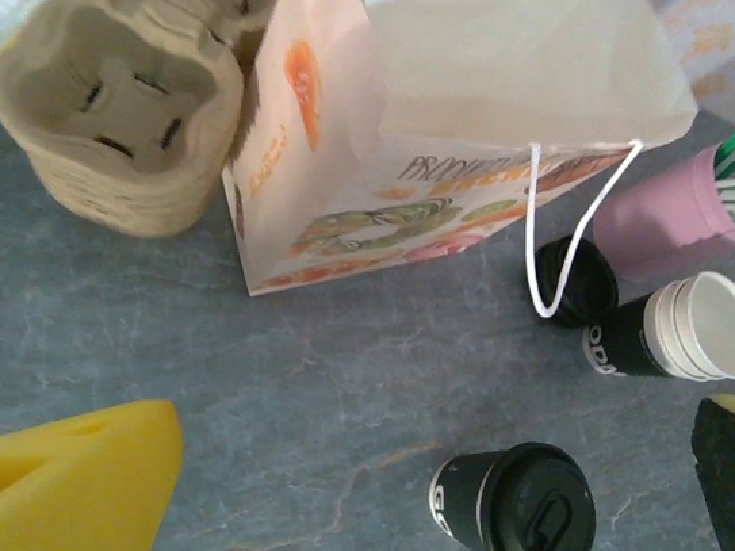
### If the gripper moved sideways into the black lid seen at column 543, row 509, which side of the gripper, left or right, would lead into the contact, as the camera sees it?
right

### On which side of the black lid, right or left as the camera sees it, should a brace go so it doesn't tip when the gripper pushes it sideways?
right

